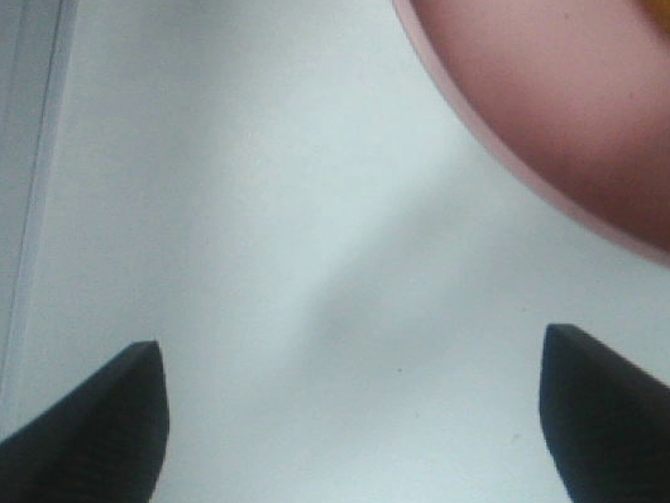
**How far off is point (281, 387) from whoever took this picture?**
22.5 cm

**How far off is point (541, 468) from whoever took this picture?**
22.1 cm

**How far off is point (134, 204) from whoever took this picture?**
22.2 cm

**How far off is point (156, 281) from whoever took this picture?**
22.4 cm

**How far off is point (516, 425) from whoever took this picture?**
22.0 cm

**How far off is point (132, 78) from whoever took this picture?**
21.8 cm

